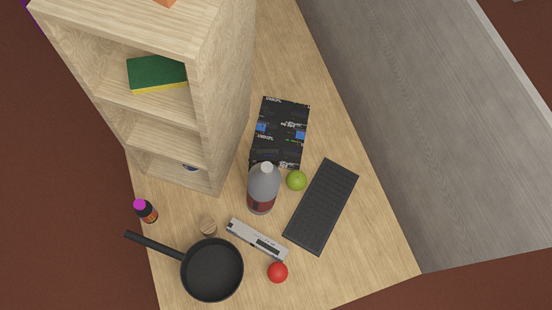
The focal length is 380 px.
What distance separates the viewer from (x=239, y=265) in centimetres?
111.5

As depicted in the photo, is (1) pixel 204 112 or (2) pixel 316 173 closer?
(1) pixel 204 112

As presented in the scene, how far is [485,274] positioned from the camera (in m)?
1.823

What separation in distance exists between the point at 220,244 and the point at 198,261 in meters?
0.080

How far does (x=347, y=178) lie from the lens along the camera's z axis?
123.8cm

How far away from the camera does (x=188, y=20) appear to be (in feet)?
1.834

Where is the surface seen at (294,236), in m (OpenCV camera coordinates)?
(0.057, 0.247, 1.149)

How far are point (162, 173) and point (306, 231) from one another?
481mm

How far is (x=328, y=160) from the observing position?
4.129 ft

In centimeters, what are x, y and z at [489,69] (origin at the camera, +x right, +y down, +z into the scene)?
(43.8, -17.6, 78.0)

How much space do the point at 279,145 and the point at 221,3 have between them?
72.0cm

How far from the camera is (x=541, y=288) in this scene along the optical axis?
182.2 cm

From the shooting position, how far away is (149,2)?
0.566 m

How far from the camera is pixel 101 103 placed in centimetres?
79.0

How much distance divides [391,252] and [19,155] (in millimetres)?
1755

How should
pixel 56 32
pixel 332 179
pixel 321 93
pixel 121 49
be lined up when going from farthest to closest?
pixel 321 93 → pixel 332 179 → pixel 121 49 → pixel 56 32

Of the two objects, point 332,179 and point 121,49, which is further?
point 332,179

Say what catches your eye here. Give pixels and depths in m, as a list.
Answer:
- sponge (155, 74): 0.757 m
- bottle (262, 187): 0.954 m
- cylinder (208, 227): 1.090 m
- keyboard (320, 206): 1.195 m
